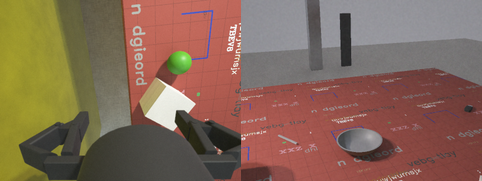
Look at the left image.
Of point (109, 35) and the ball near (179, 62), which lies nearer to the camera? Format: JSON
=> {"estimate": "ball near (179, 62)"}
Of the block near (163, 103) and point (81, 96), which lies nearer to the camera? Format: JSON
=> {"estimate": "block near (163, 103)"}
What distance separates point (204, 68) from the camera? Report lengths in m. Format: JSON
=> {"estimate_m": 0.26}
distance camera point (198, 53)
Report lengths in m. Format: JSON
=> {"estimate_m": 0.25}
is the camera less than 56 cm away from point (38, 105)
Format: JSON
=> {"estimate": true}
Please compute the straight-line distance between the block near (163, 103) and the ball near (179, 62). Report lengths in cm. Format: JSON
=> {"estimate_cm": 7}
